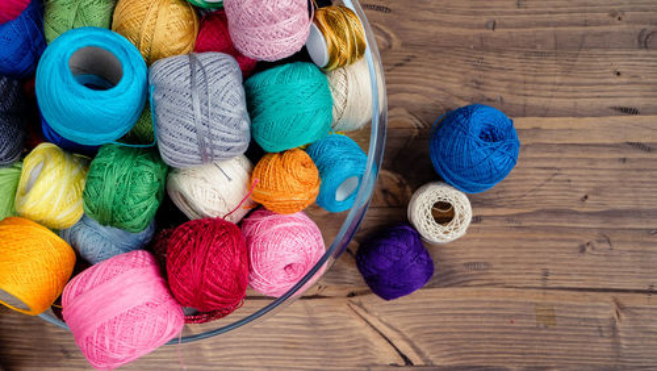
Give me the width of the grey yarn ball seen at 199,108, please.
67mm
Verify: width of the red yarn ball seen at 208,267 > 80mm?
no
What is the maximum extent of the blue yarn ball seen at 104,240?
63mm
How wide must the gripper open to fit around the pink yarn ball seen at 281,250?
55mm
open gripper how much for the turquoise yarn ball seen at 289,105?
61mm
